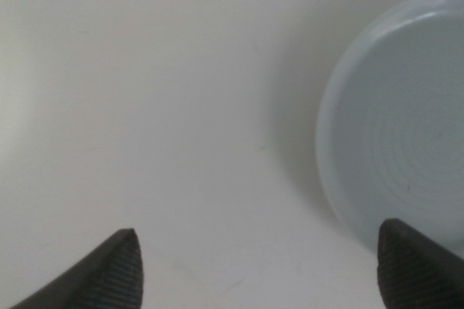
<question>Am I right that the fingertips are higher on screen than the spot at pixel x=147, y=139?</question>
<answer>no</answer>
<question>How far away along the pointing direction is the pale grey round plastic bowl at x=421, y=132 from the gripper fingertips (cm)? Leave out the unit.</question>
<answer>13.9</answer>
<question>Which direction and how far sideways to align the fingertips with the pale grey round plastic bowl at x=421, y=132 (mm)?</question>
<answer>106 to the right</answer>
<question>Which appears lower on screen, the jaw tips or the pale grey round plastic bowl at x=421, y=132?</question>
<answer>the jaw tips</answer>
